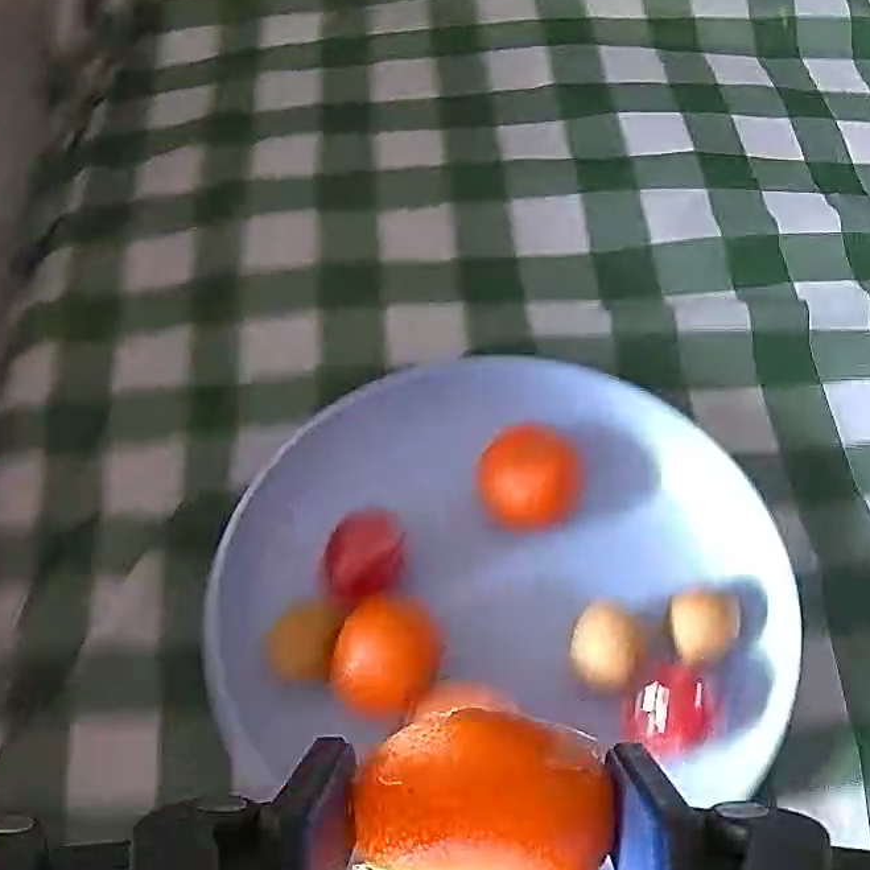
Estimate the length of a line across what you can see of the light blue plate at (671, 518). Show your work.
Real size ≈ 19.8 cm
Edges: (211, 574), (795, 584)
Apparent size = √((795 − 211)² + (584 − 574)²) = 584 px
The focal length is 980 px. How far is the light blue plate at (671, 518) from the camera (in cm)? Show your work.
Depth = focal length × real size ÷ apparent size = 980 × 19.8 ÷ 584 = 33.2 cm
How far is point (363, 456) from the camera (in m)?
0.354
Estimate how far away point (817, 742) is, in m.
0.320
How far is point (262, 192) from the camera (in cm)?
43.8
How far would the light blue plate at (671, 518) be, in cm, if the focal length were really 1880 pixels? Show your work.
Depth = focal length × real size ÷ apparent size = 1880 × 19.8 ÷ 584 = 63.7 cm
